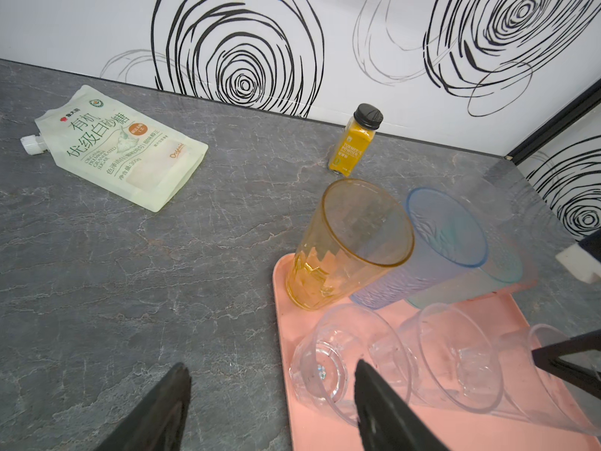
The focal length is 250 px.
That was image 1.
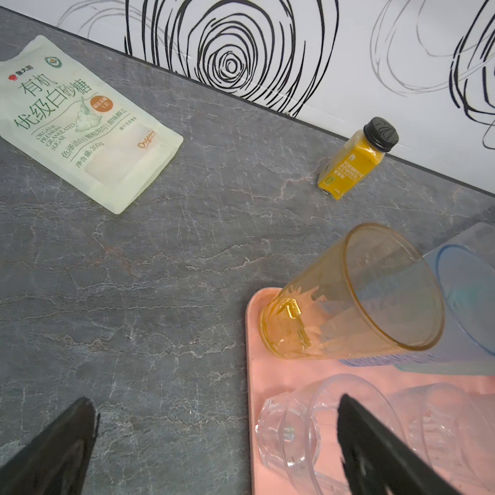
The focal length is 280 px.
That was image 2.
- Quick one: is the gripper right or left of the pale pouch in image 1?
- Right.
